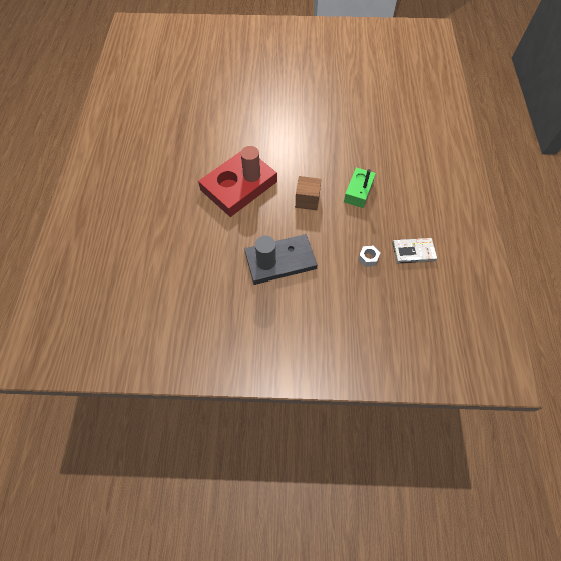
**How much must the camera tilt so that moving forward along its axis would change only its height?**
27 deg

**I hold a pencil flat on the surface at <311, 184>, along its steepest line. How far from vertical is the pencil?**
90 deg

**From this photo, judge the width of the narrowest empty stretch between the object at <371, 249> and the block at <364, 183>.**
94 millimetres

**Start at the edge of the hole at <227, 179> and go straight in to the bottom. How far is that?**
25 millimetres

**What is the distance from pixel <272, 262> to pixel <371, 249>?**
178 millimetres

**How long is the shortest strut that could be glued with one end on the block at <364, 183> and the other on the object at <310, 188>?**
48 millimetres

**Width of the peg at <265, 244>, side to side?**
34 millimetres

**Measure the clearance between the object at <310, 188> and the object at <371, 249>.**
119 millimetres

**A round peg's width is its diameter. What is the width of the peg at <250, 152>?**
33 millimetres

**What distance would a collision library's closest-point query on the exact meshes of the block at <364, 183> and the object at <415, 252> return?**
91 millimetres

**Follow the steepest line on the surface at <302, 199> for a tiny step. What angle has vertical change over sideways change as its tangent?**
88 deg

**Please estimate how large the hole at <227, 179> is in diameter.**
40 millimetres

